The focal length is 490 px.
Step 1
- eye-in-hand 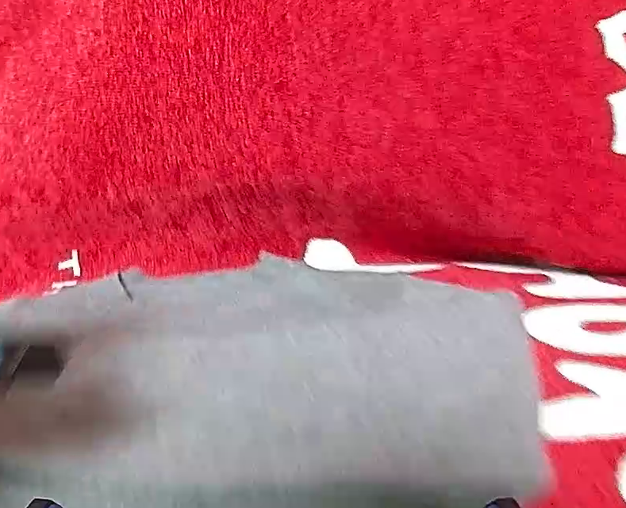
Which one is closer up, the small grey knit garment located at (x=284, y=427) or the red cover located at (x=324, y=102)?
small grey knit garment

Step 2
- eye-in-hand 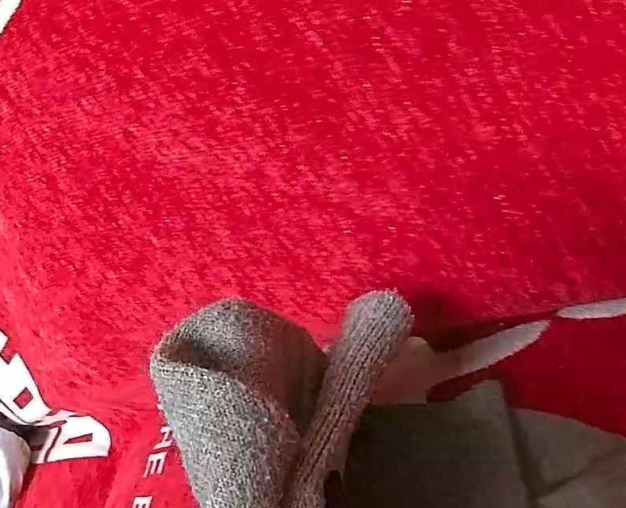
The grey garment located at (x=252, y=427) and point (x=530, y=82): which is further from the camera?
point (x=530, y=82)

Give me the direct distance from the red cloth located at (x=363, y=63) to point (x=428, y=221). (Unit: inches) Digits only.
2.4

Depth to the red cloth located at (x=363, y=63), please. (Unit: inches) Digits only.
6.2

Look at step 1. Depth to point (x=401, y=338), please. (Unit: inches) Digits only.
10.6

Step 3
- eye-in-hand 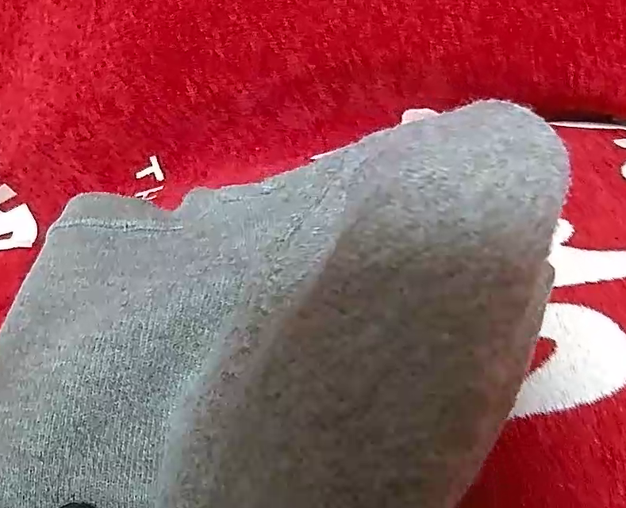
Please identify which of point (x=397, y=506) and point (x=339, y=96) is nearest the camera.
point (x=397, y=506)

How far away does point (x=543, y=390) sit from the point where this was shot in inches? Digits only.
6.8

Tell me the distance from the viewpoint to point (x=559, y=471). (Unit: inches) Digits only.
5.8

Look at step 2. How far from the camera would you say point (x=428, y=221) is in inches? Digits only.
7.0

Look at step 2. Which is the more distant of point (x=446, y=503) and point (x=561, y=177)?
point (x=446, y=503)

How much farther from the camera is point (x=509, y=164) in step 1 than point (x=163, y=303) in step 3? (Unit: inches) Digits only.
6.8

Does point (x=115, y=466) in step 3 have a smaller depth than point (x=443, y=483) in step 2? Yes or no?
yes

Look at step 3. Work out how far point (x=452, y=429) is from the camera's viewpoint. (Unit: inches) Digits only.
3.1

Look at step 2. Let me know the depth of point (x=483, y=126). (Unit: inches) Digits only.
6.0

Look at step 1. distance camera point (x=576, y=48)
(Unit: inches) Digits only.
11.8

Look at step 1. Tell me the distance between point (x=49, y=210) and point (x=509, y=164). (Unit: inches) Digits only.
15.4

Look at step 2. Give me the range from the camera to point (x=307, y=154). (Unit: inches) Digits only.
7.2

